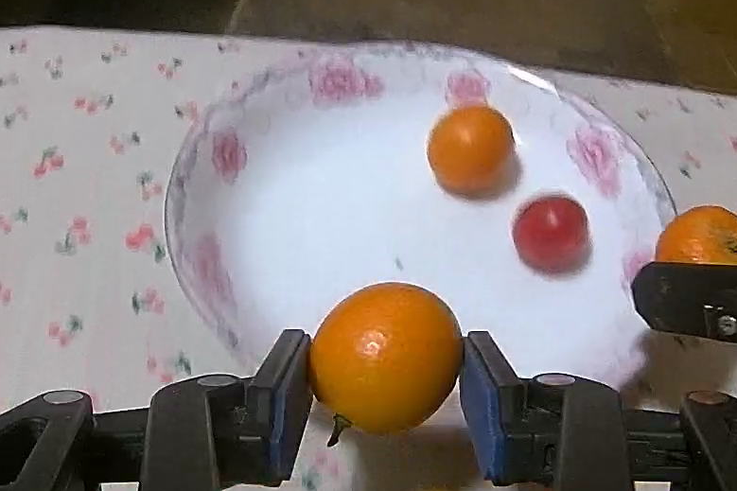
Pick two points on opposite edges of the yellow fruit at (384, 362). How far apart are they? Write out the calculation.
Actual size ≈ 3.0 cm
Endpoints: (379, 284), (390, 431)
Apparent size = sqrt((390 - 379)^2 + (431 - 284)^2) = 147 px
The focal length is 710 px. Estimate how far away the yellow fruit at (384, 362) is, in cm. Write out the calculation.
Depth = focal length * actual size / apparent size = 710 * 3.0 / 147 = 14.5 cm
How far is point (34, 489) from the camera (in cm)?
6.7
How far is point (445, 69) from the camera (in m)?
0.310
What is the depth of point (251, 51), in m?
0.346
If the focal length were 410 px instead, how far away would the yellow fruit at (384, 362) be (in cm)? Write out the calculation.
Depth = focal length * actual size / apparent size = 410 * 3.0 / 147 = 8.4 cm
